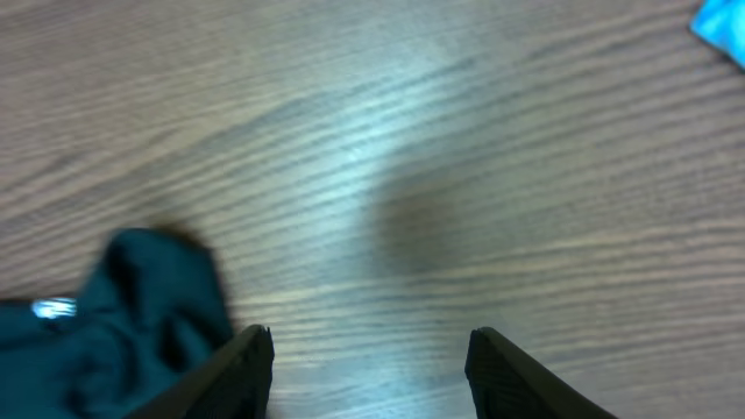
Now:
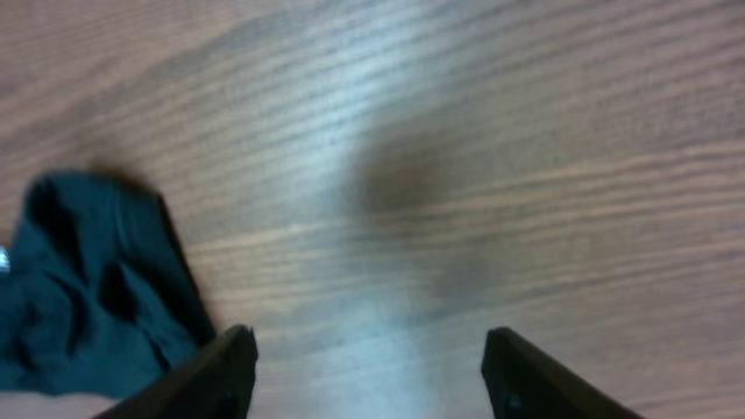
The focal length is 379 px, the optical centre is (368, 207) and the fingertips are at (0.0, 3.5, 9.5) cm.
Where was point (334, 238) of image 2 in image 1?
[361, 298]
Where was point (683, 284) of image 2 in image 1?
[706, 354]
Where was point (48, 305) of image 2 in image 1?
[105, 355]
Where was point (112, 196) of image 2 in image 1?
[171, 251]
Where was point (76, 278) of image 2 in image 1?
[132, 329]
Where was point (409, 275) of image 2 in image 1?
[431, 335]
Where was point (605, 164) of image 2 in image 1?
[621, 235]
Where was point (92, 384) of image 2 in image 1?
out of view
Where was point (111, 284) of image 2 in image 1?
[163, 335]
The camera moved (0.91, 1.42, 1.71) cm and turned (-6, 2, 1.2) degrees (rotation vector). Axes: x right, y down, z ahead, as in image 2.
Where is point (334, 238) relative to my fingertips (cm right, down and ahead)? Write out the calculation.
In image 1: (361, 298)
Lens distortion: small
Corrected for the turn = (361, 298) rotated by (6, -2, -1.2) degrees = (349, 257)
Parallax in y = 257 - 238 = 19 px
Pixels from centre = 257 - 207 = 50 px
Depth = (focal length * move down - pixels from centre * move ahead) / parallax = (379 * 1.42 - 50 * 1.71) / 19 = (538.18 - 85.5) / 19 = 452.68 / 19 = 23.8 cm
Right of the camera = (x - centre x) * depth / focal length = (334 - 368) * 23.8 / 379 = -2.1 cm
Down from the camera = (y - centre y) * depth / focal length = (238 - 207) * 23.8 / 379 = 1.9 cm
From the fingertips = (right, down, depth) - fingertips = (-2.1, 1.9, 23.8) - (0.0, 3.5, 9.5) = (-2.1, -1.6, 14.3) cm
If I closed now, would that point be between the fingertips? no
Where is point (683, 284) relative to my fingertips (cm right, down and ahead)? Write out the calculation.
In image 1: (706, 354)
Lens distortion: small
Corrected for the turn = (706, 354) rotated by (6, -2, -1.2) degrees = (675, 300)
Parallax in y = 300 - 284 = 16 px
Pixels from centre = 300 - 207 = 93 px
Depth = (focal length * move down - pixels from centre * move ahead) / parallax = (379 * 1.42 - 93 * 1.71) / 16 = (538.18 - 159.03) / 16 = 379.15 / 16 = 23.7 cm
Right of the camera ≈ 20.0 cm
Down from the camera ≈ 4.9 cm
From the fingertips = (right, down, depth) - fingertips = (20.0, 4.9, 23.7) - (0.0, 3.5, 9.5) = (20.0, 1.4, 14.2) cm
If I closed now, would that point be between the fingertips? no
